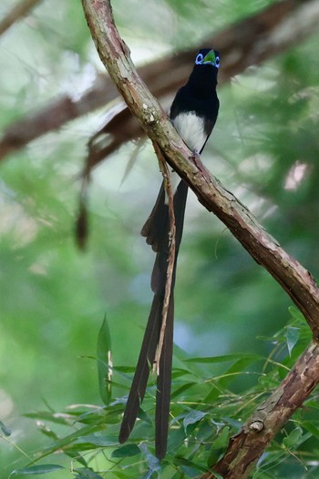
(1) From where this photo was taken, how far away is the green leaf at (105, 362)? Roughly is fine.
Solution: roughly 125 centimeters
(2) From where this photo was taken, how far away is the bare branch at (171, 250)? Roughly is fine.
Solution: roughly 117 centimeters
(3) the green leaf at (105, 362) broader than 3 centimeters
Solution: no
